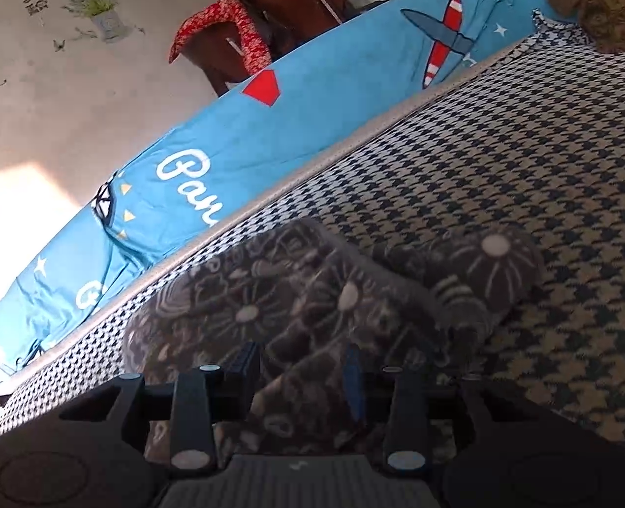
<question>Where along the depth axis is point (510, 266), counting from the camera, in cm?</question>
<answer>18.8 centimeters</answer>
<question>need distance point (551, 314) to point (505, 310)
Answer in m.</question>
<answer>0.033 meters</answer>
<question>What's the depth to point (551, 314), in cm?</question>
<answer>18.4 centimeters</answer>
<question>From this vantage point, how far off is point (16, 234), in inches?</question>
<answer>36.1 inches</answer>
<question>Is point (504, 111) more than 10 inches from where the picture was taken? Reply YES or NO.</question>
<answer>YES</answer>
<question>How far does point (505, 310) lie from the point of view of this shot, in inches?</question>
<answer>7.5 inches</answer>
